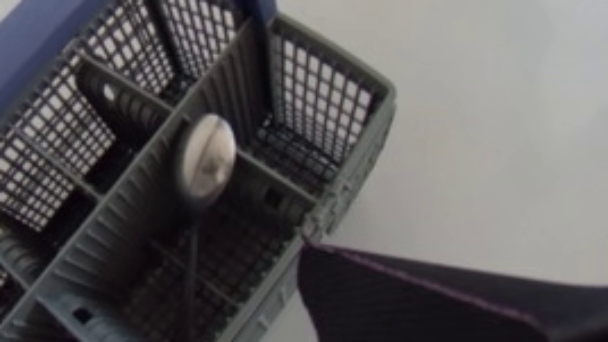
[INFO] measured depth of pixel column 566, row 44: 0.365 meters
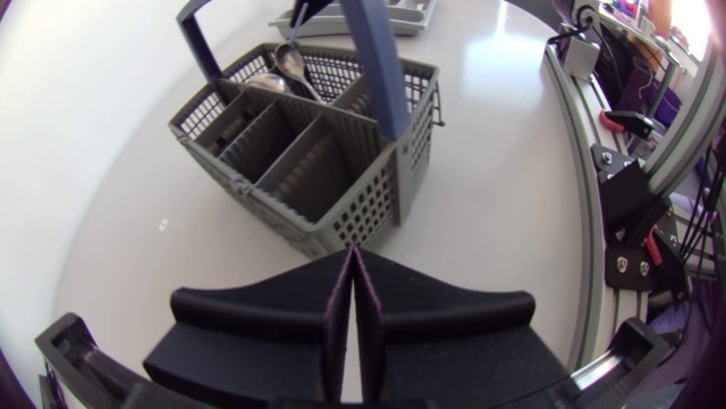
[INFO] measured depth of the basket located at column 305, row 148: 0.194 meters
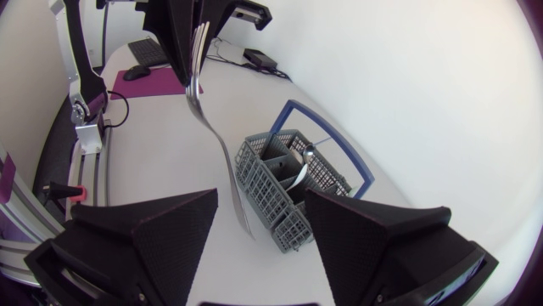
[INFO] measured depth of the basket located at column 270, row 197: 0.325 meters
